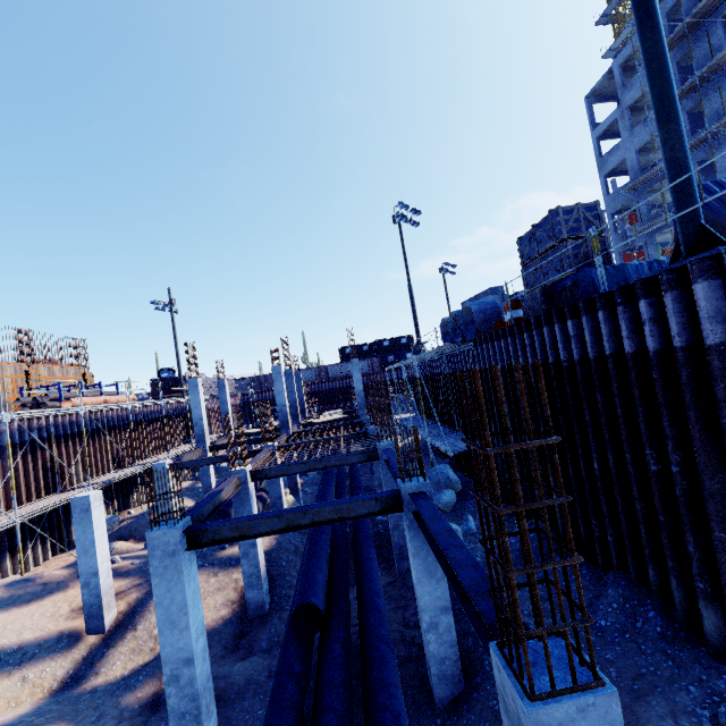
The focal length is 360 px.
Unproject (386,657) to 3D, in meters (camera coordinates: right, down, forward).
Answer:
(0.43, 5.41, 6.67)

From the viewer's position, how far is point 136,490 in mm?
24016

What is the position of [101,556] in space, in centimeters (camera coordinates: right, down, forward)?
(-847, 627, 1177)

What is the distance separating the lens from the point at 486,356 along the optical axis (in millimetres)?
13180

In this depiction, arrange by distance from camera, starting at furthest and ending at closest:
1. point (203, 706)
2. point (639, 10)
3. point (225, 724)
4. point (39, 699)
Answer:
point (39, 699)
point (225, 724)
point (203, 706)
point (639, 10)

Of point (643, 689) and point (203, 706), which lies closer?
point (643, 689)

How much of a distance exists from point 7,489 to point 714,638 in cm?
2261

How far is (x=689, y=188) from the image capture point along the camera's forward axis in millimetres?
5957

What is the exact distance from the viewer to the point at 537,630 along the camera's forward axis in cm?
237

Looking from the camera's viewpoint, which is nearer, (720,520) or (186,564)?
(720,520)

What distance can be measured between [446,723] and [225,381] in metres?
23.9

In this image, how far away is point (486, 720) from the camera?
20.6 feet

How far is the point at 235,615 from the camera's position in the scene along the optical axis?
39.0ft

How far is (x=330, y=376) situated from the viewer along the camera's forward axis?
5428 cm

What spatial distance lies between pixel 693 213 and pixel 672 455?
400cm

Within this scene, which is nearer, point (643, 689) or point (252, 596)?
point (643, 689)

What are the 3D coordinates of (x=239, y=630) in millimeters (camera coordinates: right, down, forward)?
(-3873, 8406, 11422)

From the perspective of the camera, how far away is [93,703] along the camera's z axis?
905cm

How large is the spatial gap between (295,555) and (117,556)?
745 cm

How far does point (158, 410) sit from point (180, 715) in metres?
25.1

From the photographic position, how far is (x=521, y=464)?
11.9 metres

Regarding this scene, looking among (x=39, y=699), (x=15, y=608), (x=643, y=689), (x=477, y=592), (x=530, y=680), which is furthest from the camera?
(x=15, y=608)

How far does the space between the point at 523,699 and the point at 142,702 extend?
1144 centimetres
